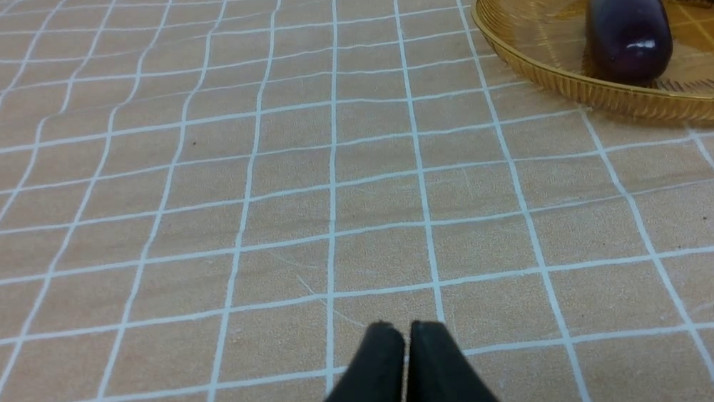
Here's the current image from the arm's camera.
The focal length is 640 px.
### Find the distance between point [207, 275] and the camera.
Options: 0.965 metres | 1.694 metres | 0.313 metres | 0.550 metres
0.313 metres

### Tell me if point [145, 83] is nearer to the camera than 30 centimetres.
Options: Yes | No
No

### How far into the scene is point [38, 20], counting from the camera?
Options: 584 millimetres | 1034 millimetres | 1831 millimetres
584 millimetres

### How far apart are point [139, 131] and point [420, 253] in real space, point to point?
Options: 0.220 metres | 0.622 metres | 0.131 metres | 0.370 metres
0.220 metres

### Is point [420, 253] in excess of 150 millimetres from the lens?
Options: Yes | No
Yes

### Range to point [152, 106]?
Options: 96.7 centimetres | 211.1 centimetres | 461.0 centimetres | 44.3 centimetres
44.3 centimetres

